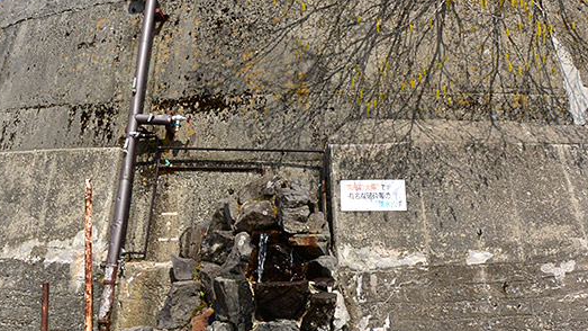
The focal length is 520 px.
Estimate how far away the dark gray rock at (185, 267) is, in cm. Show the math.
Edge pixels: (177, 255), (177, 281)
True span ≈ 27.0 cm
Span in pixels = 281 - 255 = 26 px
Distance from the camera = focal length × true span / span in pixels = 520 × 27.0 / 26 = 540.0 cm
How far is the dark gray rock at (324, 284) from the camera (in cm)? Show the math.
Edge pixels: (309, 282), (336, 285)
True span ≈ 25.9 cm
Span in pixels = √((336 - 309)² + (285 - 282)²) = 27 px
Distance from the camera = focal length × true span / span in pixels = 520 × 25.9 / 27 = 498.8 cm
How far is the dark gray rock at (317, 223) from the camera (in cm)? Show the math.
Edge pixels: (317, 211), (317, 233)
True span ≈ 21.9 cm
Span in pixels = 233 - 211 = 22 px
Distance from the camera = focal length × true span / span in pixels = 520 × 21.9 / 22 = 517.6 cm
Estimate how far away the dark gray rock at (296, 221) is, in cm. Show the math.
Edge pixels: (279, 213), (310, 213)
True span ≈ 31.6 cm
Span in pixels = 310 - 279 = 31 px
Distance from the camera = focal length × true span / span in pixels = 520 × 31.6 / 31 = 530.1 cm
